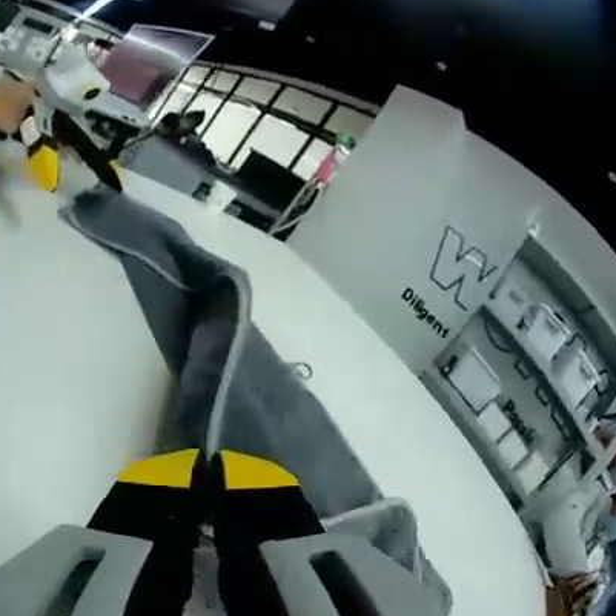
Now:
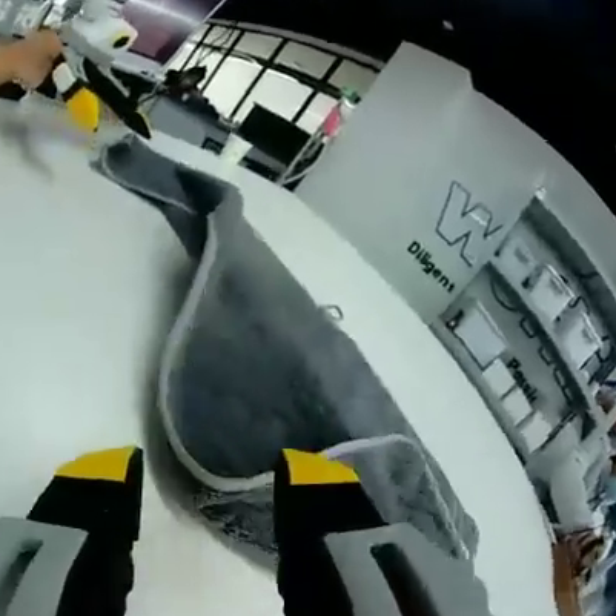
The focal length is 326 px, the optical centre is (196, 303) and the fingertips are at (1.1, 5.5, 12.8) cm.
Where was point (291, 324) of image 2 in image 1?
[253, 387]
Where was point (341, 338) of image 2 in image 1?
[307, 399]
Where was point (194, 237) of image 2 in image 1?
[153, 292]
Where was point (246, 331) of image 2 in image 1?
[214, 396]
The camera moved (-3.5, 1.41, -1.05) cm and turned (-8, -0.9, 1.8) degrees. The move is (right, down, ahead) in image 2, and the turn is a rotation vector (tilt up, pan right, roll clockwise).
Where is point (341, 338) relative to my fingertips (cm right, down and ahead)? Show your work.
Match in image 1: (307, 399)
Lens distortion: too large to triangulate
Depth by eye ≈ 33.4 cm
Right of the camera ≈ 16.0 cm
Down from the camera ≈ 3.9 cm
From the fingertips = (right, down, depth) − fingertips = (16.0, 3.9, 33.4) − (1.1, 5.5, 12.8) = (14.9, -1.6, 20.6) cm
Between the fingers? no
